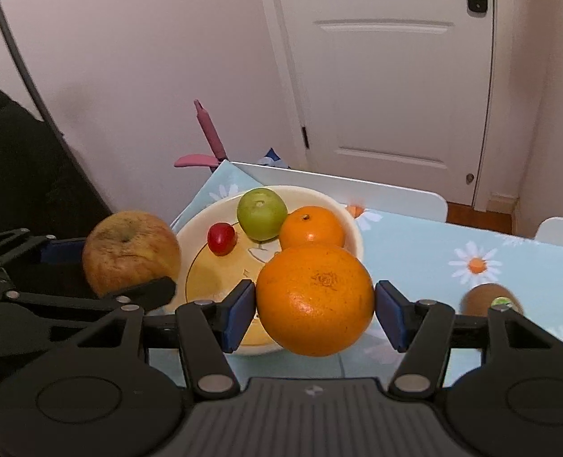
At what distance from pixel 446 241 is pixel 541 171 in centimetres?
84.2

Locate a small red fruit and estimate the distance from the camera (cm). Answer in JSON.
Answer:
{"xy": [222, 239], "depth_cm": 35.5}

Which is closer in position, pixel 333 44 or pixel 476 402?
pixel 476 402

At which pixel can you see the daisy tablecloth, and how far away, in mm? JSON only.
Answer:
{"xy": [533, 272], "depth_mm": 258}

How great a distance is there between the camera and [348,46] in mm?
1067

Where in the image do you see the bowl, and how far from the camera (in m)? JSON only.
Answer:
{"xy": [353, 230], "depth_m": 0.309}

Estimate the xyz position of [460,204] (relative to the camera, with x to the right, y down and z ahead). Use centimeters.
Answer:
(78.5, -9.8, 132.4)

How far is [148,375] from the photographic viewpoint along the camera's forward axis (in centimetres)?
6.0

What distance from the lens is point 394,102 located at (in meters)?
1.143

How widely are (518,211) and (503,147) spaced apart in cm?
27.4

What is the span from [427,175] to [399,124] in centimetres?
26.2

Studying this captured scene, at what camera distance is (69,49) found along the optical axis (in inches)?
21.88

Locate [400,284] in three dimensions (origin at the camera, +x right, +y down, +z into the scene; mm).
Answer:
(111, 53, 298)

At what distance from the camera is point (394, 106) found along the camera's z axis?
1.152m

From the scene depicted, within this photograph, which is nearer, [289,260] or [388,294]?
[388,294]

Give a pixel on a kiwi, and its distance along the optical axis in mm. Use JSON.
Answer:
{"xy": [486, 299], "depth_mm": 226}

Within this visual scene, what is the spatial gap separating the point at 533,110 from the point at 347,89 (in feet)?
2.348

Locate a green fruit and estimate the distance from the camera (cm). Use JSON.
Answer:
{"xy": [262, 214], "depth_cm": 33.7}

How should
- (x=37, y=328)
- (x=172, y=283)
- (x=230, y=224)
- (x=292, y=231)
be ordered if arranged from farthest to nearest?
(x=230, y=224)
(x=292, y=231)
(x=172, y=283)
(x=37, y=328)

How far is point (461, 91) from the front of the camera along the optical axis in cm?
97.0

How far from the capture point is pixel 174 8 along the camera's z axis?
0.764 metres

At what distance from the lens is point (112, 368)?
6.0 centimetres
